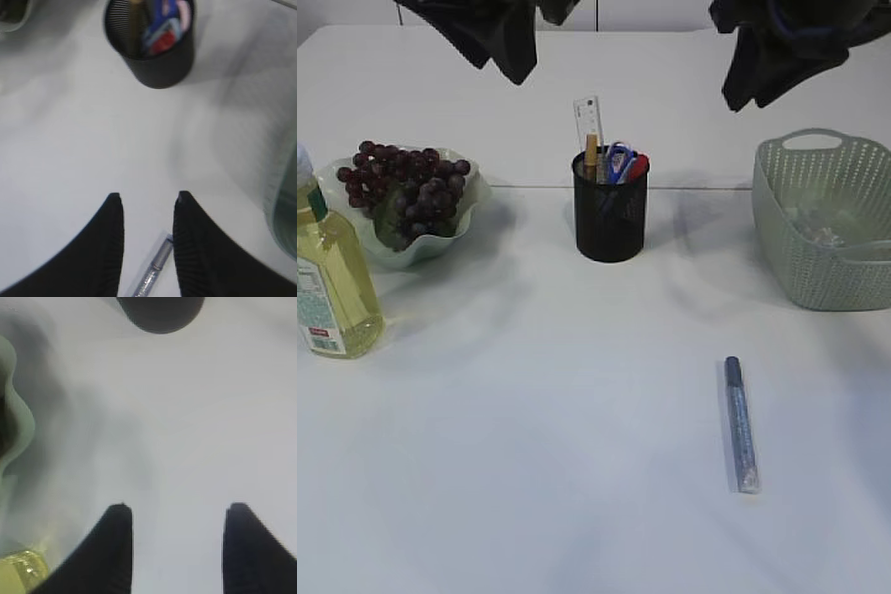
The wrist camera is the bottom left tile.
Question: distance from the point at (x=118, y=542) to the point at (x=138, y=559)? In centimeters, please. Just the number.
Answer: 32.2

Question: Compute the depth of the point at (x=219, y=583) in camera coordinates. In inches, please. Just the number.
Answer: 15.6

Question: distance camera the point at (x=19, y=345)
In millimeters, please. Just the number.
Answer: 451

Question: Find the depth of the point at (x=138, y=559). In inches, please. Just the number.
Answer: 16.1

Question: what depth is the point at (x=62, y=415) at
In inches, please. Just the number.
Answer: 17.2

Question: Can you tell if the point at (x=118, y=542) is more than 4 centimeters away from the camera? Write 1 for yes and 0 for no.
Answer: 1

